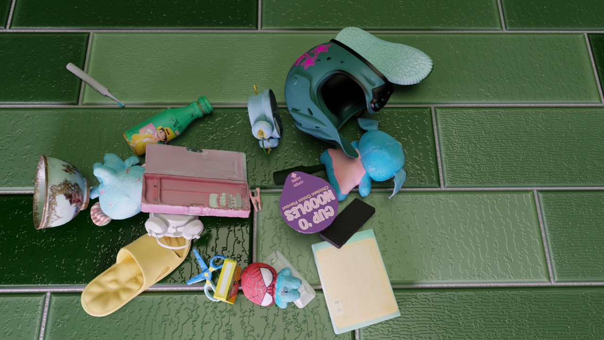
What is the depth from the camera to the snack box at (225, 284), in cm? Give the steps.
Opposite edges: (234, 261), (222, 301)
Real span across the view: about 8.6 cm
Apparent span = sqrt((234 - 222)^2 + (301 - 261)^2) = 42 px
Focal length: about 430 px
Distance from the camera = focal length * real span / apparent span = 430 * 8.6 / 42 = 88.0 cm
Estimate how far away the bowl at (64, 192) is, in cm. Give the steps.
Opposite edges: (43, 155), (43, 228)
Real span across the view: about 16.1 cm
Apparent span = 228 - 155 = 73 px
Distance from the camera = focal length * real span / apparent span = 430 * 16.1 / 73 = 94.8 cm
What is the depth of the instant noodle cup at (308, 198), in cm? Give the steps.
Opposite edges: (307, 173), (307, 234)
Real span across the view: about 13.2 cm
Apparent span = 234 - 173 = 61 px
Distance from the camera = focal length * real span / apparent span = 430 * 13.2 / 61 = 93.0 cm
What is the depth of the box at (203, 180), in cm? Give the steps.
Opposite edges: (142, 177), (248, 184)
Real span across the view: about 23.6 cm
Apparent span = sqrt((248 - 142)^2 + (184 - 177)^2) = 106 px
Distance from the camera = focal length * real span / apparent span = 430 * 23.6 / 106 = 95.7 cm
